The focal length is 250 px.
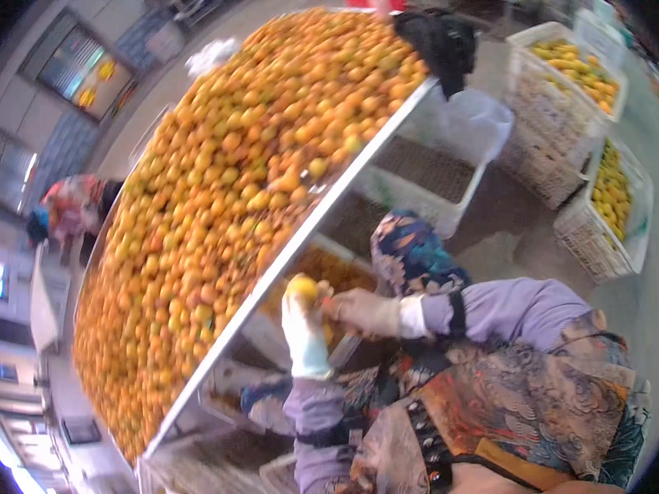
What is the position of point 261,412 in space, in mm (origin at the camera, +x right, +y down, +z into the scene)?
(-134, 326, 407)

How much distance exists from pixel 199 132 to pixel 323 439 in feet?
2.42

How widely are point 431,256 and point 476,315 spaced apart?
0.15 meters

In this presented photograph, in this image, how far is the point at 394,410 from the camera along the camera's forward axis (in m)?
0.27

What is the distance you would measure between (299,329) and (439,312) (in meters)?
0.20

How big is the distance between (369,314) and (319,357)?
0.10 meters

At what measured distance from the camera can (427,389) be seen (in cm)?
28.2

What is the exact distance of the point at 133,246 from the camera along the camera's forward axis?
591 mm

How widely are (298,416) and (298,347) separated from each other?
112 mm

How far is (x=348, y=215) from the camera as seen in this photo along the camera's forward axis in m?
0.97

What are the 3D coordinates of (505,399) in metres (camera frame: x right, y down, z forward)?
(0.179, 0.153, 0.173)

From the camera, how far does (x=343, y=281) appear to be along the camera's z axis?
724 millimetres

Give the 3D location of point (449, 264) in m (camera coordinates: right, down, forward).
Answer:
(0.216, 0.031, 0.418)

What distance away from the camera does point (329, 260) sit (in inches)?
30.64

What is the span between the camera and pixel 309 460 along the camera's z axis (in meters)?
0.27

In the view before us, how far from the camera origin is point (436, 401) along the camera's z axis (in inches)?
10.26

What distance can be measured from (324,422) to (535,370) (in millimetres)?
297

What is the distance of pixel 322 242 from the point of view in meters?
0.69
